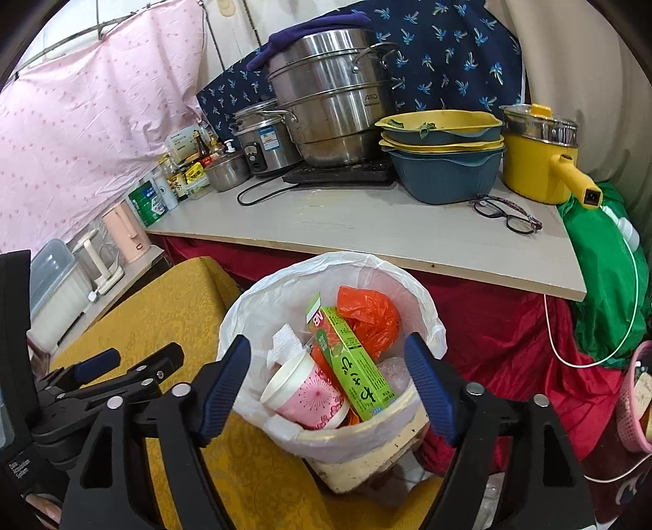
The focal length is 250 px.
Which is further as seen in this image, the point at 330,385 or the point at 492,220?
the point at 492,220

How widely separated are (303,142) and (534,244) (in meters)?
0.498

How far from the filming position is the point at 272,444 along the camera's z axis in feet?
0.706

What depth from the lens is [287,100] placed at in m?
0.454

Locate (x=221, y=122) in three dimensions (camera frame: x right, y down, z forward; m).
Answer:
(-0.561, -0.804, 1.075)

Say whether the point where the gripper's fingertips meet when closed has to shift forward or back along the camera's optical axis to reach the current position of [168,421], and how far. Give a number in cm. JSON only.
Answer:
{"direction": "back", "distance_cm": 7.4}

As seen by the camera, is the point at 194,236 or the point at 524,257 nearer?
the point at 524,257

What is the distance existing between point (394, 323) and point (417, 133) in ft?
0.880

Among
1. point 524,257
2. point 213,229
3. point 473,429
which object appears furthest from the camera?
point 213,229

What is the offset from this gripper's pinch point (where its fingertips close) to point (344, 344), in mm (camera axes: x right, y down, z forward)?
(17, 41, 140)

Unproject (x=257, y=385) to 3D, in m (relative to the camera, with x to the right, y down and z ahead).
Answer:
(-0.085, 0.136, 0.278)

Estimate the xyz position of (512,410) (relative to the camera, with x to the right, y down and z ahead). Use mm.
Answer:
(65, 48, 61)

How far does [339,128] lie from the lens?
46.1 centimetres

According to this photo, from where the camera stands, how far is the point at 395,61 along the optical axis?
0.568m

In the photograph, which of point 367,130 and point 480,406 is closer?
point 480,406

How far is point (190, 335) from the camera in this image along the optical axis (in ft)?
1.171

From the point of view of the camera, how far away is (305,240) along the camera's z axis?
40.7 cm

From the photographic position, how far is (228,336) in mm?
287

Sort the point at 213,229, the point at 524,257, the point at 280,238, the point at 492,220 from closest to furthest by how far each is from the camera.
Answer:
the point at 524,257, the point at 492,220, the point at 280,238, the point at 213,229

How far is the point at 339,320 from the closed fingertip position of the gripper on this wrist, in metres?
0.169

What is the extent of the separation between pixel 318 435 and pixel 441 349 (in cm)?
13.3

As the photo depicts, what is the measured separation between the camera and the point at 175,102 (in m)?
0.884

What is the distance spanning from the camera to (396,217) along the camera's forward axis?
0.394 metres

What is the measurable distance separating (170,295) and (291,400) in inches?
15.22

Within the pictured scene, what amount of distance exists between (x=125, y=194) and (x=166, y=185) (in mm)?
233

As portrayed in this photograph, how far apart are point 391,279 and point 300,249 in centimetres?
16.4

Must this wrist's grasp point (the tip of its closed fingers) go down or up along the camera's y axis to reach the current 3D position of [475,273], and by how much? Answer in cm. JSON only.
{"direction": "up", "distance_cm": 3.7}
